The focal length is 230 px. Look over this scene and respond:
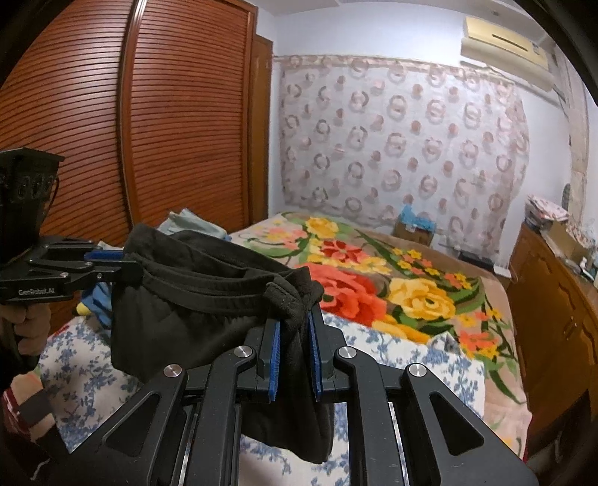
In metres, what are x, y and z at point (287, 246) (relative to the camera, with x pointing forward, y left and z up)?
(1.138, 0.025, 0.008)

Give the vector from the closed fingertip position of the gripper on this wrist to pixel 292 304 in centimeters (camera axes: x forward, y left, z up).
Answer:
(-2.4, 0.1, 1.0)

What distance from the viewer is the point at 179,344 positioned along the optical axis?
0.437ft

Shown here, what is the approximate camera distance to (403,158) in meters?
1.624

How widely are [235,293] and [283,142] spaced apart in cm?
223.4

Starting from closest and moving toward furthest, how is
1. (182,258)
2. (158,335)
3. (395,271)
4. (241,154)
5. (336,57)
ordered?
(158,335)
(182,258)
(395,271)
(241,154)
(336,57)

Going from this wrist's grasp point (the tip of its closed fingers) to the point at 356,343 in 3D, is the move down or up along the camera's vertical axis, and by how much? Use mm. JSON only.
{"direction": "down", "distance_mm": 112}

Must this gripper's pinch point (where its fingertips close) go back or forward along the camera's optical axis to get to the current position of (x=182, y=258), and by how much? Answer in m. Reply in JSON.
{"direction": "forward", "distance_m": 0.034}

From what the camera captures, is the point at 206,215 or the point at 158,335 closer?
the point at 158,335

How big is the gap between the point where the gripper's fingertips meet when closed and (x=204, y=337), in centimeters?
6.1

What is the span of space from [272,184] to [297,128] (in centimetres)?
64.9

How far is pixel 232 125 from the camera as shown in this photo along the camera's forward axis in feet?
3.534

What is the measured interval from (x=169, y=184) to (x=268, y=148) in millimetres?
1511

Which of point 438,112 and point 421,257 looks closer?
point 421,257

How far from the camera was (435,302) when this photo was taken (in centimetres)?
79.7

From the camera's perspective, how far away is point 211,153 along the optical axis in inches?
40.39

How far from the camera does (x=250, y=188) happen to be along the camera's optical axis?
4.458ft

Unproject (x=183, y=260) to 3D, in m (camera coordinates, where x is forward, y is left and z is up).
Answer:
(0.164, 0.084, -0.010)

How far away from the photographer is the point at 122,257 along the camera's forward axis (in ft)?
0.520

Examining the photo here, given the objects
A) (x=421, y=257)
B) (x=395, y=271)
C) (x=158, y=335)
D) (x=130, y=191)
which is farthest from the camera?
(x=421, y=257)

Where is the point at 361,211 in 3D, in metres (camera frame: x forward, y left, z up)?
(1.998, -0.622, 0.325)

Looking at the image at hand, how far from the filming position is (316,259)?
1.069 m

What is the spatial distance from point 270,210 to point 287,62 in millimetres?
1615

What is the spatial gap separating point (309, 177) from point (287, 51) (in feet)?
4.425

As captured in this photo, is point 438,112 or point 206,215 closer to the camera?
point 206,215

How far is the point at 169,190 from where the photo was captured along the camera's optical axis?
88.2 centimetres

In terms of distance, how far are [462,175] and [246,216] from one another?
5.489 ft
